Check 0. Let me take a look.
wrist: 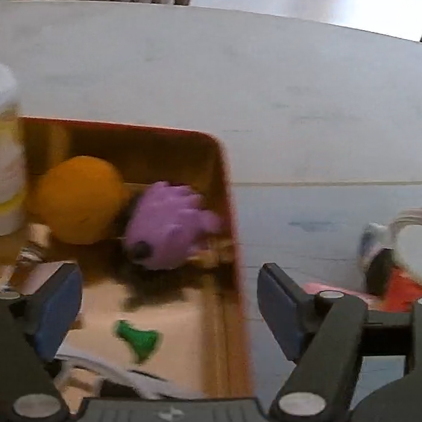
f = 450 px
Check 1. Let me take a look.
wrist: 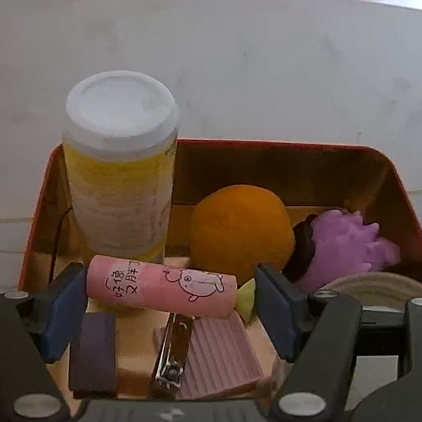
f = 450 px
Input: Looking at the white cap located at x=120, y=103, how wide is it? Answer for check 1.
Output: 0.041m
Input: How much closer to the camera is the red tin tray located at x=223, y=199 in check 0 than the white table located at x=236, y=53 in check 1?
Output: 0.140m
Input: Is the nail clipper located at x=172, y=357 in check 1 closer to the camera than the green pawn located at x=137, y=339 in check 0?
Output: yes
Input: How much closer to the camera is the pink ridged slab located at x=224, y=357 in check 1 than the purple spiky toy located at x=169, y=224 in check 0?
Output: 0.050m
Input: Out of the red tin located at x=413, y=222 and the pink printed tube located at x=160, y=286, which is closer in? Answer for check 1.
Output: the pink printed tube
